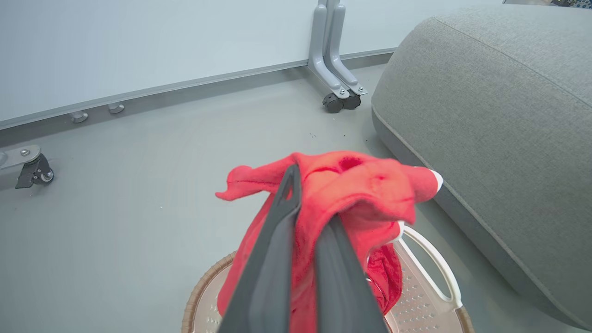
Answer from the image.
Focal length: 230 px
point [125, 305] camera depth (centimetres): 34.8
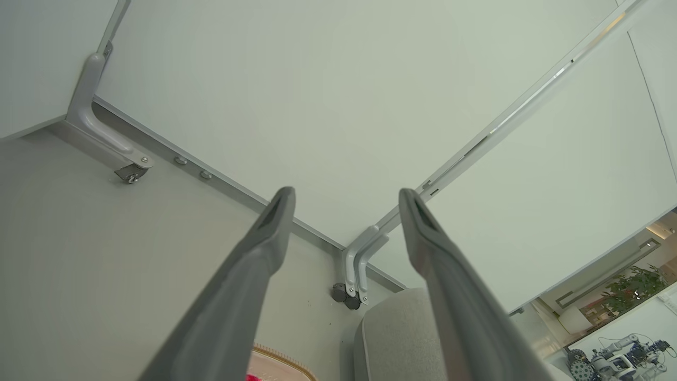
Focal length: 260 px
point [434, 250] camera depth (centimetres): 7.5
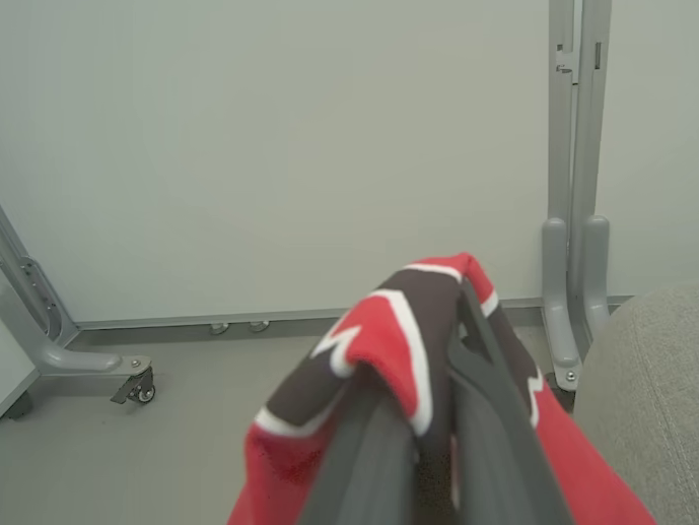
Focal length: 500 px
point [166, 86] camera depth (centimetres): 76.8
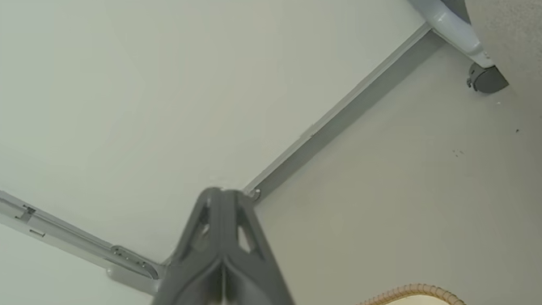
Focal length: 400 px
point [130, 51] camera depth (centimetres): 77.7
